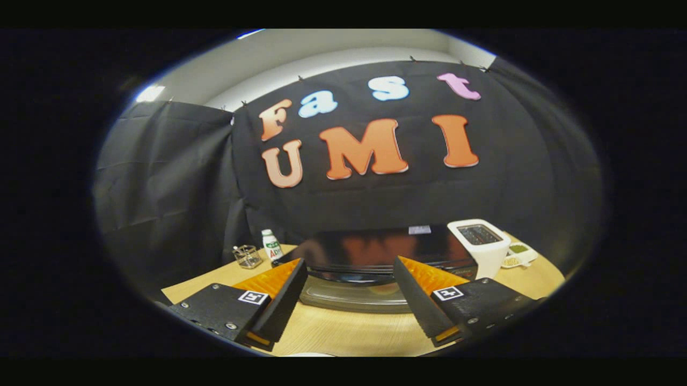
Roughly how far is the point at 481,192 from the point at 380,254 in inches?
24.32

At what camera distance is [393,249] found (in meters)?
0.35

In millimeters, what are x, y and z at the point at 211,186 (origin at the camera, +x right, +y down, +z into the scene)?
(-853, -94, 843)

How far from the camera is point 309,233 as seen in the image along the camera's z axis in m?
0.92

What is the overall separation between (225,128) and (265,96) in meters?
0.40

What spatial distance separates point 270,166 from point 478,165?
3.478 ft

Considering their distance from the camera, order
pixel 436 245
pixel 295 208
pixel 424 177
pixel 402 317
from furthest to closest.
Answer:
pixel 295 208
pixel 424 177
pixel 436 245
pixel 402 317

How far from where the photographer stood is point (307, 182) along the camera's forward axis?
86.5cm

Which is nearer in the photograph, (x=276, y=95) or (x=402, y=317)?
(x=402, y=317)

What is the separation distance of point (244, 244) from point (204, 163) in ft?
2.16

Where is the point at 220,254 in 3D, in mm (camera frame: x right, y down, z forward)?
(-809, 398, 842)

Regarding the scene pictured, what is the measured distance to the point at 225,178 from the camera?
94.3cm

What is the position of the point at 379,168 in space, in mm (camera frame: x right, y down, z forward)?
(131, -157, 742)

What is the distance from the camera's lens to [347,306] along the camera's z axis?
29.4 cm

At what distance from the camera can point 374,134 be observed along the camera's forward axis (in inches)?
28.14

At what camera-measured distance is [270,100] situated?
84.2cm

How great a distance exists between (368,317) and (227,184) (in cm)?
114.4

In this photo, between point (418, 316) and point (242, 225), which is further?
point (242, 225)

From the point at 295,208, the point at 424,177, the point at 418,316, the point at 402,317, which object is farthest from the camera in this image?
the point at 295,208

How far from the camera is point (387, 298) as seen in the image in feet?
0.91

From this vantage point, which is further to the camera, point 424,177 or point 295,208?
point 295,208

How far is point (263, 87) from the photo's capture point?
0.91m

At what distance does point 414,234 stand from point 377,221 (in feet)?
1.22
